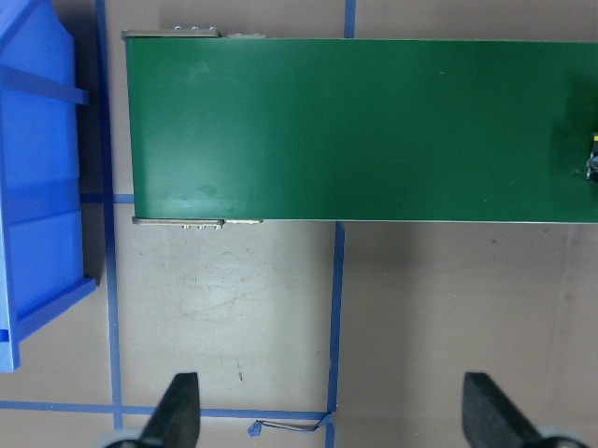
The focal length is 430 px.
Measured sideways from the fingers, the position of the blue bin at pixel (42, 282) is 24 centimetres left.
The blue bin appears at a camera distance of 38 centimetres.
